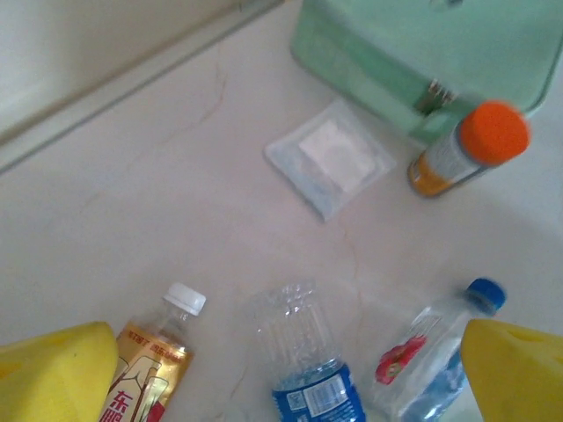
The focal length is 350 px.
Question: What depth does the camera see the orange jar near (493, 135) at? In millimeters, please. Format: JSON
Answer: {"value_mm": 277}

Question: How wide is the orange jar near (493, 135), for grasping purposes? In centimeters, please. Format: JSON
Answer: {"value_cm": 4.5}

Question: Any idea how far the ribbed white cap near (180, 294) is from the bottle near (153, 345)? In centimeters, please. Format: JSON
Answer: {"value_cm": 4.5}

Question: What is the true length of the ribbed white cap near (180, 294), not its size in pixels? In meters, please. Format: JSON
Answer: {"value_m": 0.032}

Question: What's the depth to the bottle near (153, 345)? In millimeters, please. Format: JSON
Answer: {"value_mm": 243}

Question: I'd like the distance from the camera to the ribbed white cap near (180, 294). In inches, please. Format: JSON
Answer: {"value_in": 10.9}

